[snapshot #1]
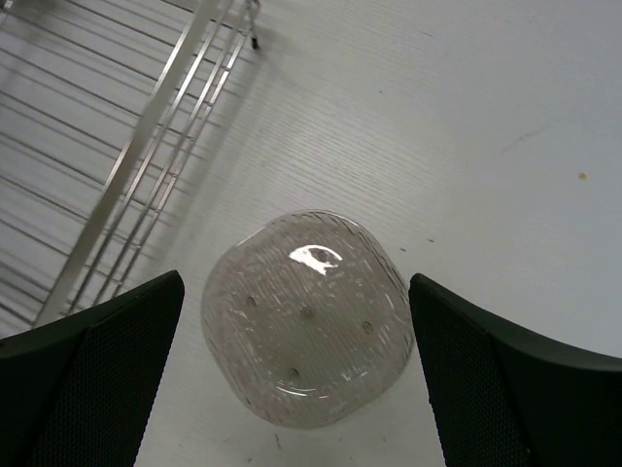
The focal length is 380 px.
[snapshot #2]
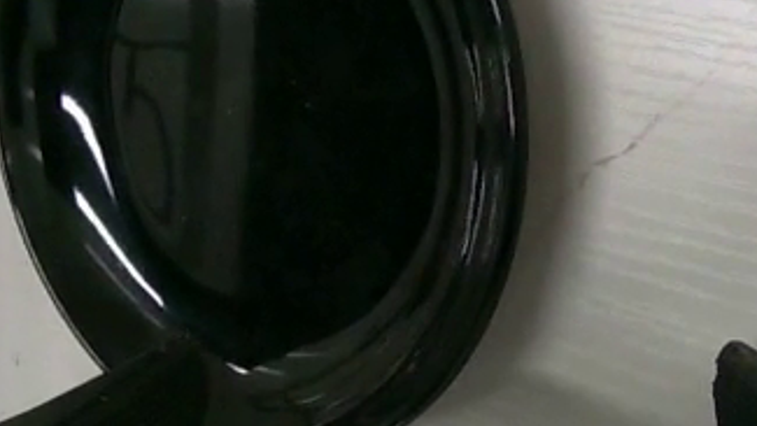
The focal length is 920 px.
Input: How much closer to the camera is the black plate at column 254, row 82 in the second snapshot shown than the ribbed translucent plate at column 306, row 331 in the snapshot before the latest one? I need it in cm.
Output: 9.2
